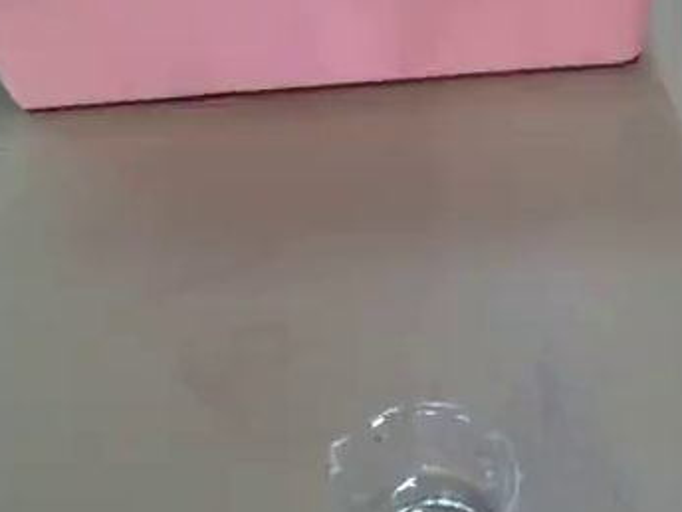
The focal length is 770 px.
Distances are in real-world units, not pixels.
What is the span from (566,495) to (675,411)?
0.042m

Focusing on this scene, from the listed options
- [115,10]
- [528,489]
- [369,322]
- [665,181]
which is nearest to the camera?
[528,489]

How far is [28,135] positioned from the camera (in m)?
0.379

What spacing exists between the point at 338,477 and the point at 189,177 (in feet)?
0.546

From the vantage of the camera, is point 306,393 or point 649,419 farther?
point 306,393

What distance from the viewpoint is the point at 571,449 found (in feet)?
0.668

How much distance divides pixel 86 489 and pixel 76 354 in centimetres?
5.7

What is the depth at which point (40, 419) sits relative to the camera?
0.800ft

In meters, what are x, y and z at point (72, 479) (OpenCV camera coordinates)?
(-0.078, 0.065, 0.224)

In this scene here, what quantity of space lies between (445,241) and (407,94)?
104mm

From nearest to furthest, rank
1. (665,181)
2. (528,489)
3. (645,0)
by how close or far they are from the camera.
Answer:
(528,489) < (665,181) < (645,0)

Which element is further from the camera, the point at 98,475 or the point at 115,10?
the point at 115,10

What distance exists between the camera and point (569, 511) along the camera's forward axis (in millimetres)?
190

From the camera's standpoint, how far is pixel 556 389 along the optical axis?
22.0 cm

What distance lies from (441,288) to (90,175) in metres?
0.172

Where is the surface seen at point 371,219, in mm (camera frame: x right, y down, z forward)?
(12, -13, 293)

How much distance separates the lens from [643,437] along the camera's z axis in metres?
0.203

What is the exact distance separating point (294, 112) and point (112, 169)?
3.30 inches

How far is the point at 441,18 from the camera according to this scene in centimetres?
33.7

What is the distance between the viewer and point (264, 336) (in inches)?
10.06

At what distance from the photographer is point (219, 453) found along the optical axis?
0.222m

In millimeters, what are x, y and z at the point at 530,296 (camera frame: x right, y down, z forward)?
(63, 14, 250)

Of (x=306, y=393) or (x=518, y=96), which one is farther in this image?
(x=518, y=96)
